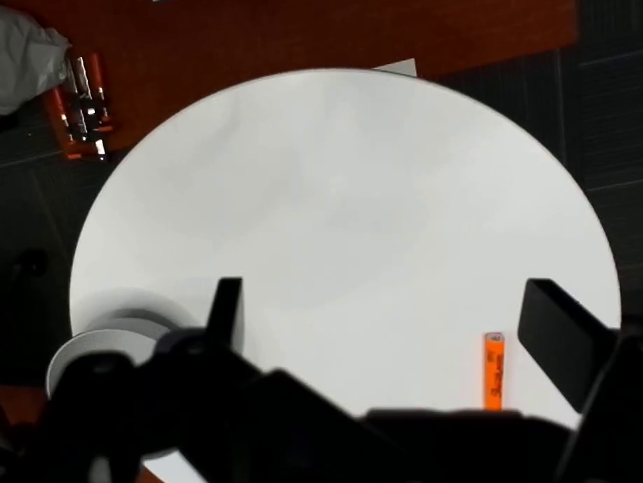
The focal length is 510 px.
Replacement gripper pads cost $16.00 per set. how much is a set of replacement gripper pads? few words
$16.00 per set
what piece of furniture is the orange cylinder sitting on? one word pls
Table
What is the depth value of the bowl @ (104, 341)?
Estimated at 0.521m.
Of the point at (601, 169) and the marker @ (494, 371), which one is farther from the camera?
The farther one is the point at (601, 169).
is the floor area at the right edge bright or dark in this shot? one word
Dark
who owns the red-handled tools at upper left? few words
Can't tell from the photo
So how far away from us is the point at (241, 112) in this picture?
About 0.485m.
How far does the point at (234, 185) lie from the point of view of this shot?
It's roughly 0.514m from the lens.
